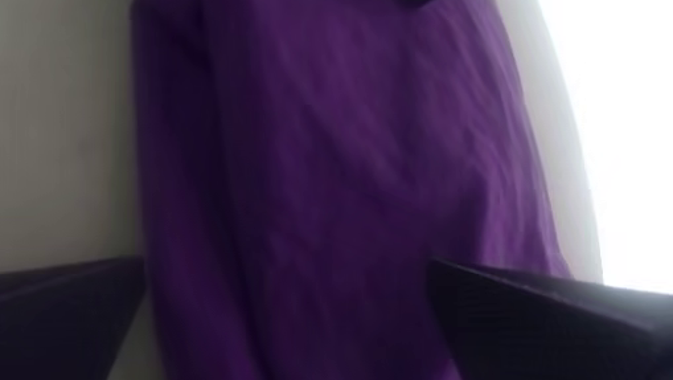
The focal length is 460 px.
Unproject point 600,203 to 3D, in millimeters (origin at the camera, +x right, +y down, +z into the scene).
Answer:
(297, 20, 447)

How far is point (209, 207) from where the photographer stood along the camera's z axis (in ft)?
0.393

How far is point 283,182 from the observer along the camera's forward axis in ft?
0.374

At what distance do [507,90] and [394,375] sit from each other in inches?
4.46

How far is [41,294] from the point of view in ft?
0.198

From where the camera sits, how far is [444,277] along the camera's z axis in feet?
0.335

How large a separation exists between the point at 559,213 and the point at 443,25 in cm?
24.3

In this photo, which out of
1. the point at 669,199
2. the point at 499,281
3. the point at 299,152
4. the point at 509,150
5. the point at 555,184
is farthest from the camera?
the point at 669,199

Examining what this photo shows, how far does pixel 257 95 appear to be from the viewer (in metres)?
0.106

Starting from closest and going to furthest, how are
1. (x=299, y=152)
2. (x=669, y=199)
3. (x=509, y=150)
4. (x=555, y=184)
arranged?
(x=299, y=152)
(x=509, y=150)
(x=555, y=184)
(x=669, y=199)

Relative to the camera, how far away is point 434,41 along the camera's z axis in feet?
0.490

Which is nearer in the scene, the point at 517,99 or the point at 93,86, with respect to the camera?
the point at 93,86

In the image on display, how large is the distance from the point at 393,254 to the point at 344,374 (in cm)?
3.6

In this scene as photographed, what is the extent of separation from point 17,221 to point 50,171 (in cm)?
1.8

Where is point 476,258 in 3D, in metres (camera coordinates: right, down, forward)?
(0.043, 0.021, 0.134)

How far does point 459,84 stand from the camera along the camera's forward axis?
0.493 ft

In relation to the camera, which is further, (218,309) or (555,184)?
(555,184)

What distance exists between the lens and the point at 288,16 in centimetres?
11.3

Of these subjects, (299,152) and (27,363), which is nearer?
(27,363)

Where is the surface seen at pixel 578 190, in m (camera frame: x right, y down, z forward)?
(0.224, 0.004, 0.379)

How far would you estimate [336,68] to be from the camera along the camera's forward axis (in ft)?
0.386

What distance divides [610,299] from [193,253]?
0.329 ft

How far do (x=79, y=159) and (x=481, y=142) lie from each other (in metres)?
0.128
